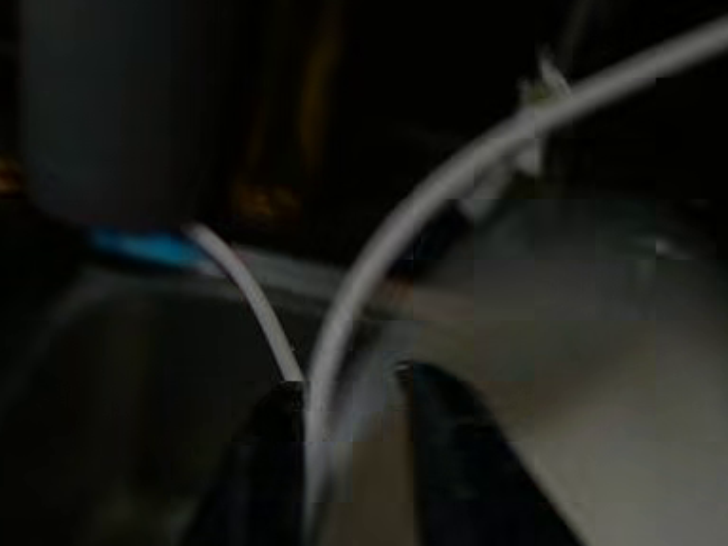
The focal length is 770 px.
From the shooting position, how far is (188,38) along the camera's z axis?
36.0 centimetres

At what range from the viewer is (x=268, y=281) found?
40.7cm

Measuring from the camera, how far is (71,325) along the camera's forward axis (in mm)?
370

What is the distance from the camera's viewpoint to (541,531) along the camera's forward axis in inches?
3.08

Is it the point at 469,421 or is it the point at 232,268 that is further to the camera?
the point at 232,268

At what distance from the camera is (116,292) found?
1.283 ft

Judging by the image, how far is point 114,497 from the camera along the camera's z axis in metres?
0.442

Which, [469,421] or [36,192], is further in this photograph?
[36,192]

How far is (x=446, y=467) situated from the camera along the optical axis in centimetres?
8.7

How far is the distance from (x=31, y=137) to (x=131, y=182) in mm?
55

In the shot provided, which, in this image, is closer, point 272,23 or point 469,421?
point 469,421

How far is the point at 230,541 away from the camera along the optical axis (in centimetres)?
7.1

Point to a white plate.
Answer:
(579, 459)

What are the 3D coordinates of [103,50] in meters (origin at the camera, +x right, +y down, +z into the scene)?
(-0.121, -0.103, 0.348)

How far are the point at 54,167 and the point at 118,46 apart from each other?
70 mm

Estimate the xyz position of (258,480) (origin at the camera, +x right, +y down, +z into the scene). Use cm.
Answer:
(-1.1, 2.1, 7.8)

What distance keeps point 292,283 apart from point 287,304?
13 mm

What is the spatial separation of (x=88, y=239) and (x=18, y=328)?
8.0 cm
